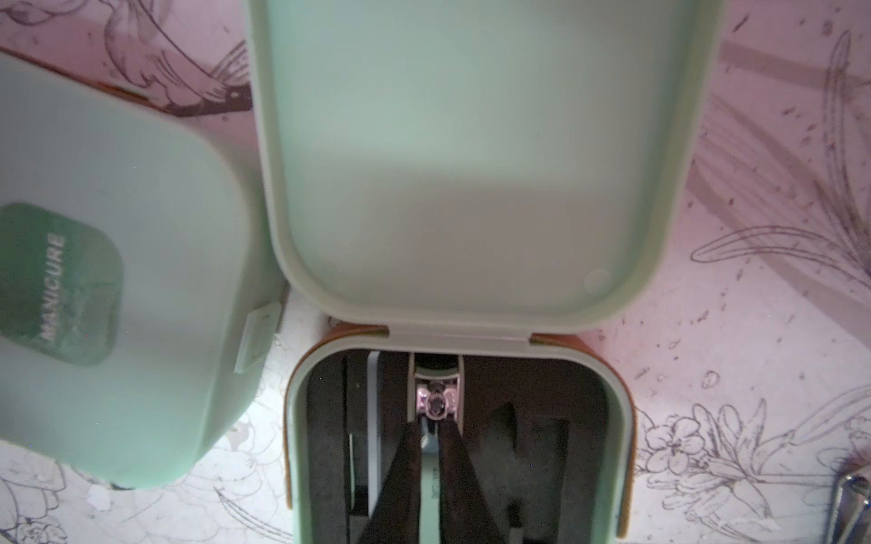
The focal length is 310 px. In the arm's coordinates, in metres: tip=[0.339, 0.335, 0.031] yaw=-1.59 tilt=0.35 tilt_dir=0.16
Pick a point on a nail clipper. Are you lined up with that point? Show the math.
Nail clipper: pixel (436, 398)
Going straight down, the gripper lands at: (431, 432)
Gap right in the picture: about 0.002 m
Gap up in the picture: about 0.011 m
Picture right, in the arm's axes = (cos(yaw), sin(yaw)) = (cos(-1.59), sin(-1.59)) = (-0.019, -1.000)
Picture up, in the arm's axes = (-sin(yaw), cos(yaw)) = (1.000, -0.019)
Move = gap right * picture right + gap up * picture up = 0.002 * (-0.019, -1.000) + 0.011 * (1.000, -0.019) = (0.011, -0.002) m
Target = tip + move = (0.339, 0.335) + (0.011, -0.002) = (0.350, 0.333) m
Distance to move = sqrt(0.011^2 + (-0.002)^2) = 0.011 m
Lined up (within 0.02 m)? 0.011 < 0.02, so yes
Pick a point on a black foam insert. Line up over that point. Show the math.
Black foam insert: pixel (518, 448)
Going straight down, the gripper lands at: (431, 432)
Gap right in the picture: about 0.029 m
Gap up in the picture: about -0.007 m
Picture right, in the arm's axes = (cos(yaw), sin(yaw)) = (cos(-1.59), sin(-1.59)) = (-0.019, -1.000)
Picture up, in the arm's axes = (-sin(yaw), cos(yaw)) = (1.000, -0.019)
Move = gap right * picture right + gap up * picture up = 0.029 * (-0.019, -1.000) + (-0.007) * (1.000, -0.019) = (-0.008, -0.029) m
Target = tip + move = (0.339, 0.335) + (-0.008, -0.029) = (0.331, 0.306) m
Distance to move = sqrt((-0.008)^2 + (-0.029)^2) = 0.030 m
Lined up before the move (within 0.02 m)? 0.030 >= 0.02, so no
